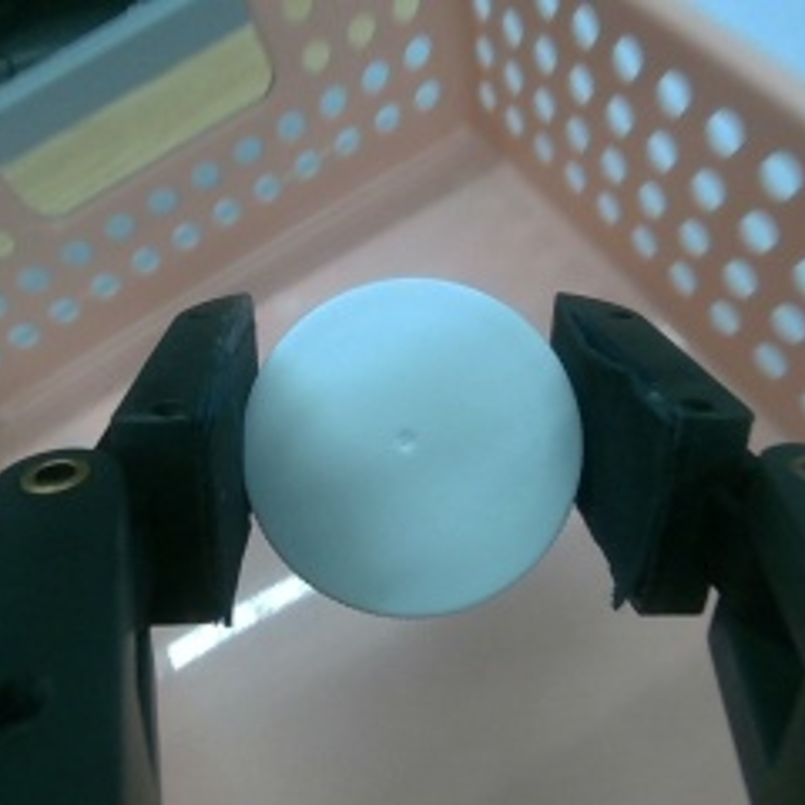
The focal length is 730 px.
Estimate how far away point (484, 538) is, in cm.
8.9
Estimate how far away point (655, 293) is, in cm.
20.0
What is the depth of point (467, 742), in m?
0.17
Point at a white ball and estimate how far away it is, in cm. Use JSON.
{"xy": [410, 447], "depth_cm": 8.8}
